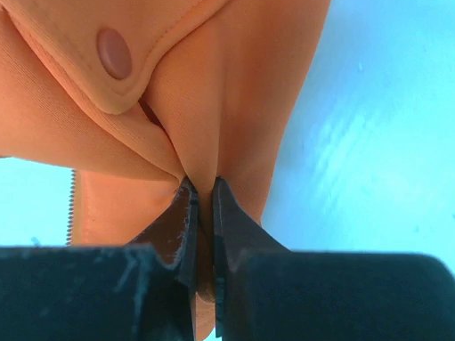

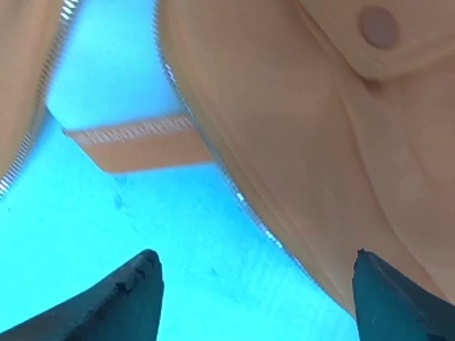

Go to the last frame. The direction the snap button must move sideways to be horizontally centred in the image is left.
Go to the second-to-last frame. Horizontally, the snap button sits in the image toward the left.
